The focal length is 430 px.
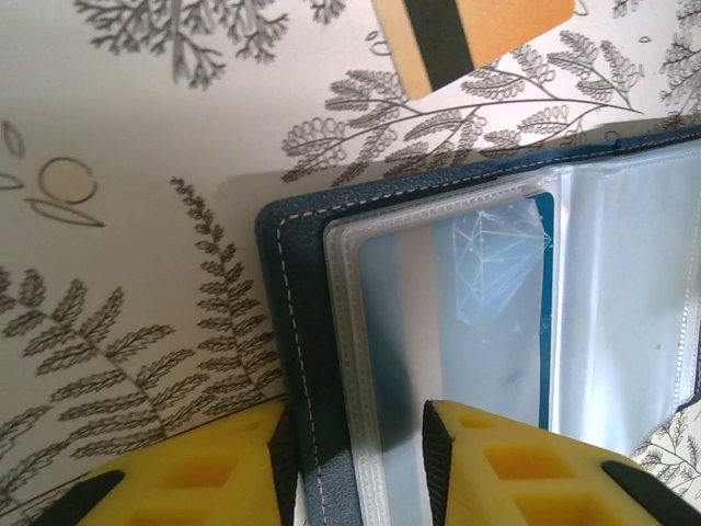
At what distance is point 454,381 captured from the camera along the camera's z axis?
100mm

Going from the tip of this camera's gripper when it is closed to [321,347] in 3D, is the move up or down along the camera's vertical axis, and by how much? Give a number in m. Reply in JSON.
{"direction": "up", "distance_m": 0.018}

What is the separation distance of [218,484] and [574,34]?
0.420ft

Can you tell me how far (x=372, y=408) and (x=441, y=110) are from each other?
67 mm

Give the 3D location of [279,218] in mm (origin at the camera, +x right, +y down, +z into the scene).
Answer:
(-13, -8, 76)

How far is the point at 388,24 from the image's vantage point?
84 mm

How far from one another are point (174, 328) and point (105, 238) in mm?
20

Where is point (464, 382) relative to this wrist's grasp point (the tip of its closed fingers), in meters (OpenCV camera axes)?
(0.025, -0.006, 0.008)

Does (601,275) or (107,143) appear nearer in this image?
(107,143)

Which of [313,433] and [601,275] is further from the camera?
[601,275]

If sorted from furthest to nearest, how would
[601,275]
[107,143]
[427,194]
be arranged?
[601,275] → [427,194] → [107,143]

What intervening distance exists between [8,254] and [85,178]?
0.016 meters

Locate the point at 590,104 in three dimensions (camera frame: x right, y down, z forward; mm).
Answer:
(64, -43, 115)

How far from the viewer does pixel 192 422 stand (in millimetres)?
85

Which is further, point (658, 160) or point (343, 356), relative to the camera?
point (658, 160)

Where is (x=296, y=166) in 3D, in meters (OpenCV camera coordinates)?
(-0.011, -0.019, 0.082)

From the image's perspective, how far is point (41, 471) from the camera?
0.074 m

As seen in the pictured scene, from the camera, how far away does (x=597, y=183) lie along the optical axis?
108 millimetres

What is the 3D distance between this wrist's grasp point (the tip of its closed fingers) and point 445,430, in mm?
24

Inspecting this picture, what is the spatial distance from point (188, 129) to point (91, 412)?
0.053 m

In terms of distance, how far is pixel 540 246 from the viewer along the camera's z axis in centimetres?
10.5

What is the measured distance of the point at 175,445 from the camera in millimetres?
70

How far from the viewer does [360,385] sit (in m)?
0.088

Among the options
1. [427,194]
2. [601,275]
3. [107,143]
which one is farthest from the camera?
[601,275]

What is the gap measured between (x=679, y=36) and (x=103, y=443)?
0.592 ft

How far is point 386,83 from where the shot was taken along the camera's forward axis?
0.284ft

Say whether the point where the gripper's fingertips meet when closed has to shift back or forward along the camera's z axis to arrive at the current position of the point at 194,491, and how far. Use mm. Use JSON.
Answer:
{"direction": "back", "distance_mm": 36}
